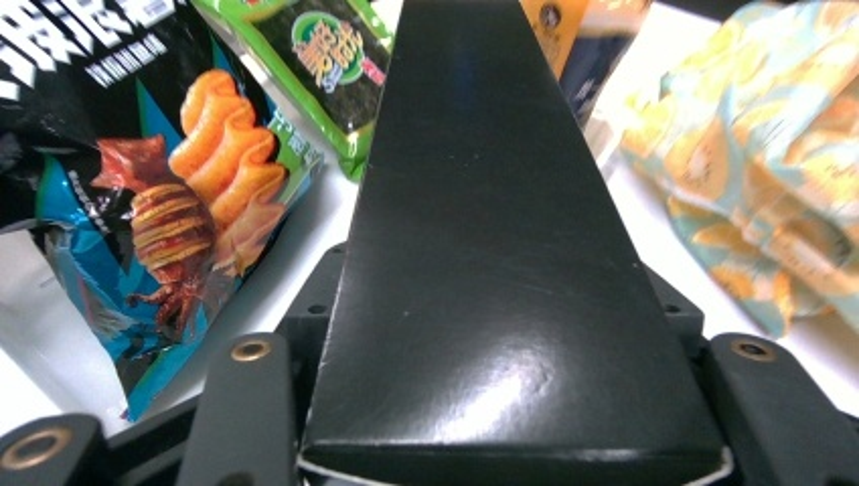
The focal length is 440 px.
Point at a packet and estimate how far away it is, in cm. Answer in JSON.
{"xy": [159, 163], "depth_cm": 15.5}
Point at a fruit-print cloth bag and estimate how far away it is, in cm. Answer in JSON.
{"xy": [740, 144], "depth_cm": 22.6}
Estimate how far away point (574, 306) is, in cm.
7.2
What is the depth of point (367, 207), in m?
0.09
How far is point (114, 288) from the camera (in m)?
0.15
